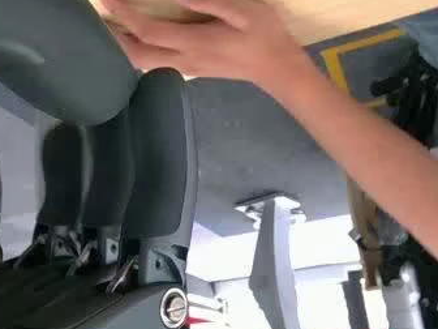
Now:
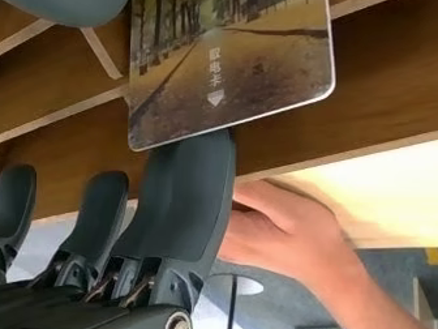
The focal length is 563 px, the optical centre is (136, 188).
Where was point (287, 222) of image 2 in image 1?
[241, 21]
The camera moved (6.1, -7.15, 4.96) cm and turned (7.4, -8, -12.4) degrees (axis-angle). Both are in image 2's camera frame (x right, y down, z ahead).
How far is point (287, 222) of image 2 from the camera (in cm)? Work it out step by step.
Same point in image 1: (241, 21)
Lens distortion: small
Corrected for the turn = (241, 21) rotated by (-7.4, 8, 12.4) degrees = (347, 127)
Parallax in y = 127 - 222 = -95 px
Pixels from centre = 127 - 188 = -61 px
Depth = (focal length × move down - pixels from centre × move ahead) / parallax = (563 × (-7.15) - (-61) × 4.96) / (-95) = (-4025.45 - (-302.56)) / (-95) = -3722.89 / (-95) = 39.2 cm
